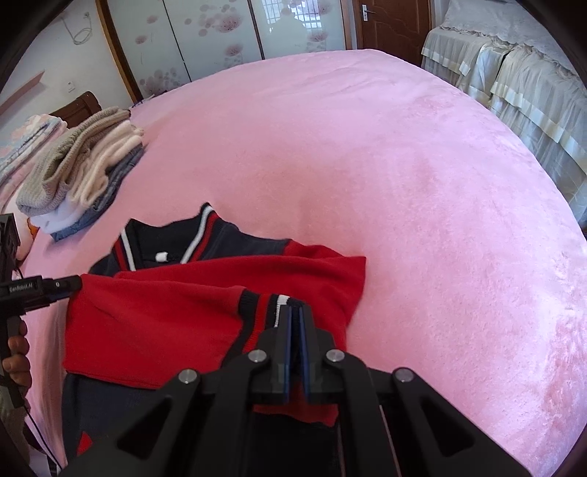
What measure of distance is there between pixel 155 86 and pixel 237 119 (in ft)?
7.12

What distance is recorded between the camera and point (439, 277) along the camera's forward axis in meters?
0.14

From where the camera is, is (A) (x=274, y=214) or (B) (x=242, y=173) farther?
(B) (x=242, y=173)

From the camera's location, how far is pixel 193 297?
0.14m

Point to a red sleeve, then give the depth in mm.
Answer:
(256, 301), 137 mm

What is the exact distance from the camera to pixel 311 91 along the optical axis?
394mm

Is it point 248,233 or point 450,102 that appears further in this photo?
point 450,102

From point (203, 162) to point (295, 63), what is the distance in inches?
31.16

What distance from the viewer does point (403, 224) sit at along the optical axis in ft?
0.58

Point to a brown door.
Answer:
(385, 26)

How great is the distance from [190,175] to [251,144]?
98 mm

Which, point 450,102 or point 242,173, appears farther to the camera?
point 450,102

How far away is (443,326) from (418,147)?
0.711ft

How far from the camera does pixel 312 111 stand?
0.32 metres

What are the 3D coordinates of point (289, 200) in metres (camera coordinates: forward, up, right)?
(0.216, 0.051, -0.004)

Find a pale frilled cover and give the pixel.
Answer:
(513, 73)

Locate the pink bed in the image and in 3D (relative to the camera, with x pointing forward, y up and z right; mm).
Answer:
(403, 184), at (200, 69, 110)

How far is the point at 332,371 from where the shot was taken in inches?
2.82

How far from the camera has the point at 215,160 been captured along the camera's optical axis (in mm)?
288

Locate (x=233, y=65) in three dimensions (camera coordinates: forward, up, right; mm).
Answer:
(1379, 1612, -526)

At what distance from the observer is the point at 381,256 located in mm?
165
